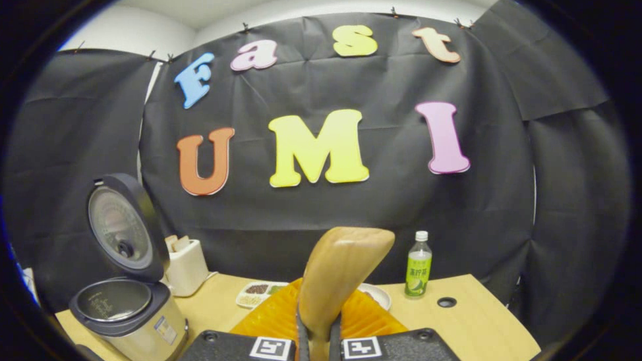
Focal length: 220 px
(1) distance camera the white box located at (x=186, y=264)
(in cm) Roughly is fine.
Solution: Around 53 cm.
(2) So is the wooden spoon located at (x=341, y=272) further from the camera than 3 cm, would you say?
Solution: Yep.
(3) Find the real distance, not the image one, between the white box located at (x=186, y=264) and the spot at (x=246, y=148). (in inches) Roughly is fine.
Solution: About 21 in, straight-line.
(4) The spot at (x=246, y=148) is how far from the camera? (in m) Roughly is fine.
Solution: The camera is 0.79 m from the spot at (x=246, y=148).
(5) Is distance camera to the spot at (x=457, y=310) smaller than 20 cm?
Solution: Nope.
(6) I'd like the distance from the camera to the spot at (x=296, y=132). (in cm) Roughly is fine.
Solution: Roughly 77 cm from the viewpoint.
